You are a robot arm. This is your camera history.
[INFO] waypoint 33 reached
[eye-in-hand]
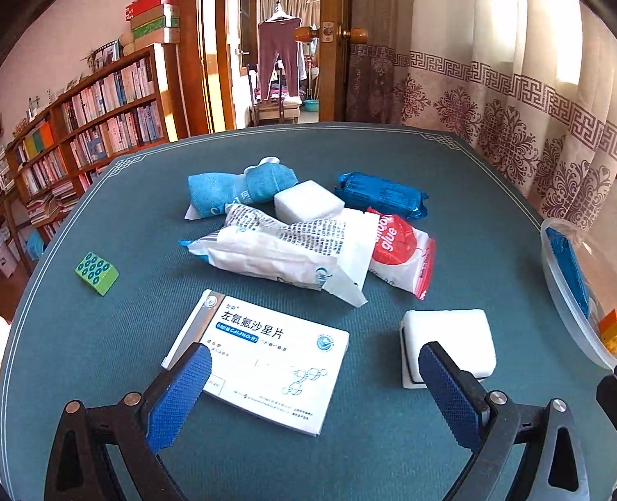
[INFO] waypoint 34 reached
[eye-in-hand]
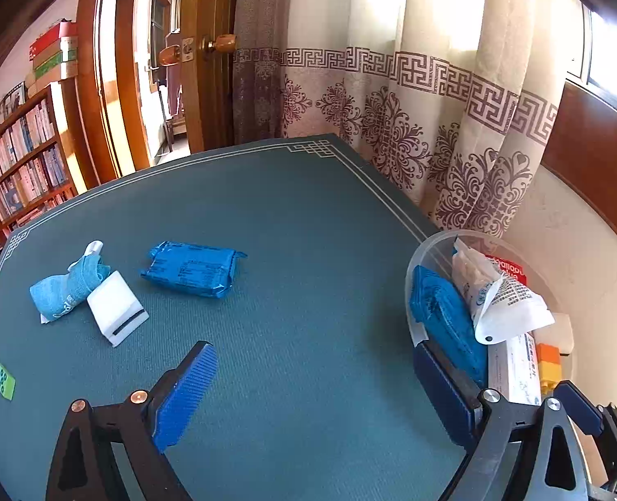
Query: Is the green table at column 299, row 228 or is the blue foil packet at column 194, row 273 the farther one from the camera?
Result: The green table lies farther out.
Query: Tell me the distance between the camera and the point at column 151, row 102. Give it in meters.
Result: Estimated at 1.943 m.
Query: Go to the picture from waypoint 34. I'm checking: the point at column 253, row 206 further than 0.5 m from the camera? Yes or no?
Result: no
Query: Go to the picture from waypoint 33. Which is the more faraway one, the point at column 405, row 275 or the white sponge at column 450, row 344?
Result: Farther: the point at column 405, row 275
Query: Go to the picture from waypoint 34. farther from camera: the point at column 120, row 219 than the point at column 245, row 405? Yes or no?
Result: yes
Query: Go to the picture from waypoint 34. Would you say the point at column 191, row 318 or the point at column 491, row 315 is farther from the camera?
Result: The point at column 191, row 318 sits farther back.
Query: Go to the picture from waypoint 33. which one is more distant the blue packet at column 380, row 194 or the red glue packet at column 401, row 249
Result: The blue packet, it's more distant.
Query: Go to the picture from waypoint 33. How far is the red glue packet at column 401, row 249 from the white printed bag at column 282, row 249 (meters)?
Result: Approximately 0.090 m.
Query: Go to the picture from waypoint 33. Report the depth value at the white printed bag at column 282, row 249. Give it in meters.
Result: Depth: 0.164 m.
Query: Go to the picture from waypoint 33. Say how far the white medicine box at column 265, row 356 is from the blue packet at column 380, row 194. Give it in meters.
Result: 0.183 m or so.
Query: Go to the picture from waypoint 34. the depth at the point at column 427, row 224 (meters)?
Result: Roughly 0.299 m.
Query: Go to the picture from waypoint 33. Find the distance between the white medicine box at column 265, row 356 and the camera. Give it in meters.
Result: The depth is 0.131 m.
